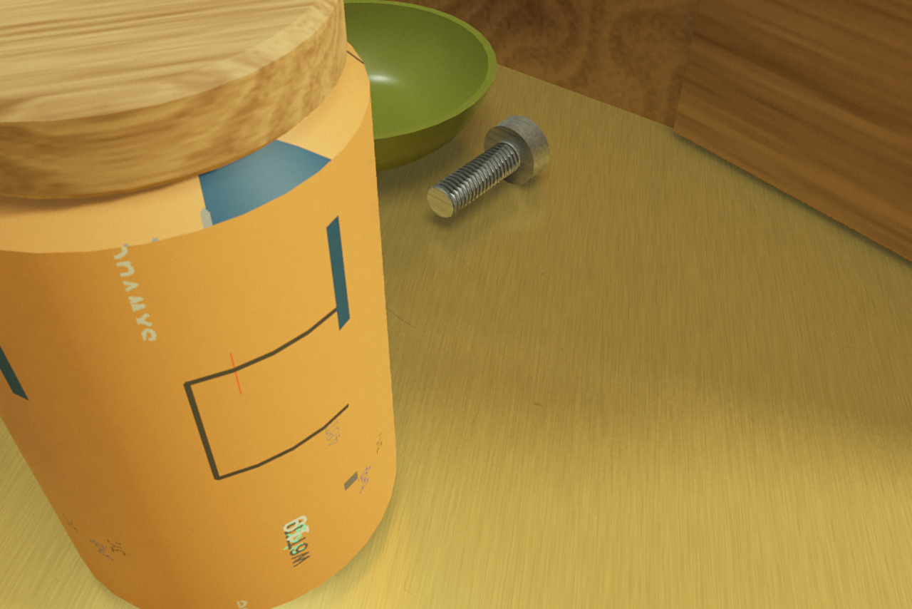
[request] The spot at column 356, row 195 nearer to the lens than the bolt at column 501, row 160? Answer yes or no.
[reply] yes
[request] If you measured straight from the bolt at column 501, row 160 to the spot at column 184, row 142 with a ruler, what would you get?
[reply] ~0.19m
[request] What's the depth to the spot at column 25, row 120?
[reply] ~0.10m
[request] depth of the spot at column 184, row 142
[reply] ~0.11m
[request] For the spot at column 241, row 65 and the spot at column 343, row 140, which is farther from the camera?
[reply] the spot at column 343, row 140
[request] What depth does the camera see the spot at column 858, row 58 at?
[reply] ~0.26m
